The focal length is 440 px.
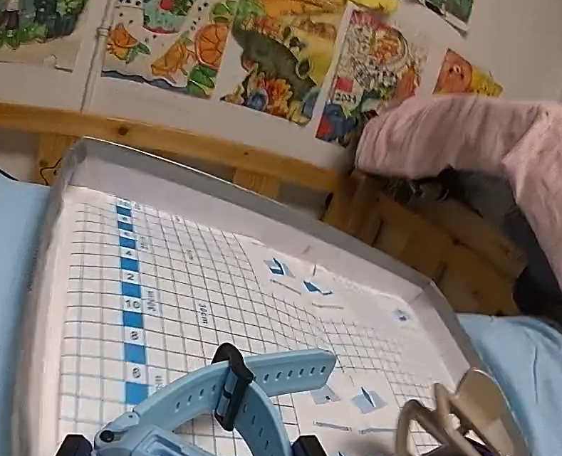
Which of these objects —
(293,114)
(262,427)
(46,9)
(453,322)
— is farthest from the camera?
(293,114)

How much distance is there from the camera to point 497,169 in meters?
0.663

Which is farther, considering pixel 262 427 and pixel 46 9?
pixel 46 9

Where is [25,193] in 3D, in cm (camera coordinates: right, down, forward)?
(-14.0, -2.6, 21.7)

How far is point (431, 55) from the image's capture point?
3.759 ft

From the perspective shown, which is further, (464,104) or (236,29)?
(236,29)

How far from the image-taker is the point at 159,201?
0.921ft

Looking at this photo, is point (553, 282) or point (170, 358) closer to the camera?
point (170, 358)

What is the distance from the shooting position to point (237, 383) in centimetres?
12.5

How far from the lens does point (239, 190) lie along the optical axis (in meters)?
0.306

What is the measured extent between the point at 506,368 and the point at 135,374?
1.284 ft

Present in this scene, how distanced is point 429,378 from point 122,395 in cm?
25.0

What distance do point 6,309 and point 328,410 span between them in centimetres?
17.3

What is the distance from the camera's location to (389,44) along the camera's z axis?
109.7 centimetres

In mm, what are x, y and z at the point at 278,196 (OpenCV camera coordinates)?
(-6, -80, 1129)

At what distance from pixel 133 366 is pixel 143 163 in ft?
0.461

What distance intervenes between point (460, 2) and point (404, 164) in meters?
0.641

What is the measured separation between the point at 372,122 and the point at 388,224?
0.256 metres

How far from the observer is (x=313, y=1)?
991 millimetres

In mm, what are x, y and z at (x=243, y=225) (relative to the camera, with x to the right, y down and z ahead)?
(-26, -2, 314)

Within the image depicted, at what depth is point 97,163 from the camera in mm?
252

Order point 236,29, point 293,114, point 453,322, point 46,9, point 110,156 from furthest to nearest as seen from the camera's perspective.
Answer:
1. point 293,114
2. point 236,29
3. point 46,9
4. point 453,322
5. point 110,156

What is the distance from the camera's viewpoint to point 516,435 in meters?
0.298
